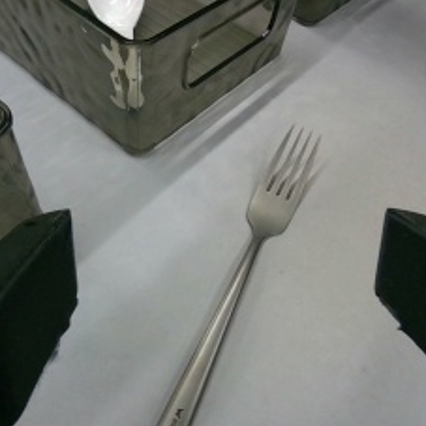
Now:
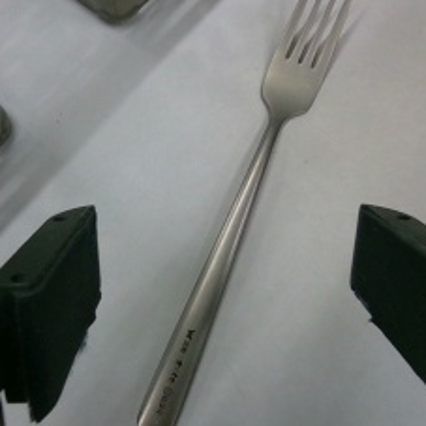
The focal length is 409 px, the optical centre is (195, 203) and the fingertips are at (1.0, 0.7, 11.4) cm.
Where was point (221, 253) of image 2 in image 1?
[208, 344]
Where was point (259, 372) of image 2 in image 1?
out of view
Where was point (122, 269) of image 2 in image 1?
[124, 352]
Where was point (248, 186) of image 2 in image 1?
[234, 289]
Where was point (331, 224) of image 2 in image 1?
[301, 324]
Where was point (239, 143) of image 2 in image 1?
[227, 253]
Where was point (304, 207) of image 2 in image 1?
[280, 309]
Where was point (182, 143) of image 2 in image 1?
[182, 250]
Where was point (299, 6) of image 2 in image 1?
[277, 154]
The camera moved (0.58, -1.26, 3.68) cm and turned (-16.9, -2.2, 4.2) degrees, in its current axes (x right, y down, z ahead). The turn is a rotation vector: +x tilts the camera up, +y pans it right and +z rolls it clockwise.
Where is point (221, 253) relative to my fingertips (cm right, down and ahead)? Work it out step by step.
In image 1: (208, 344)
Lens distortion: small
Without the rotation = (208, 344) rotated by (16.9, 2.2, -4.2) degrees = (228, 217)
Disparity in y = 217 - 253 = -36 px
Pixels from centre = 217 - 203 = 14 px
Depth = (focal length · move down - pixels from centre · move ahead) / disparity = (409 · (-1.26) - 14 · 3.68) / (-36) = (-515.34 - 51.52) / (-36) = -566.86 / (-36) = 15.7 cm
Right of the camera = (x - centre x) · depth / focal length = (221 - 195) · 15.7 / 409 = 1.0 cm
Down from the camera = (y - centre y) · depth / focal length = (253 - 203) · 15.7 / 409 = 1.9 cm
From the fingertips = (right, down, depth) - fingertips = (1.0, 1.9, 15.7) - (1.0, 0.7, 11.4) = (0.0, 1.2, 4.3) cm
If I closed now, would that point be between the fingertips? no
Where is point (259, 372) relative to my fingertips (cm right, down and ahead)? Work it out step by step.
In image 1: out of view, so can't triangulate
Depth by eye ≈ 14.3 cm
Right of the camera = (x - centre x) · depth / focal length = (259 - 195) · 14.3 / 409 = 2.2 cm
Down from the camera = (y - centre y) · depth / focal length = (372 - 203) · 14.3 / 409 = 5.9 cm
From the fingertips = (right, down, depth) - fingertips = (2.2, 5.9, 14.3) - (1.0, 0.7, 11.4) = (1.2, 5.2, 2.9) cm
If I closed now, would that point be between the fingertips? no
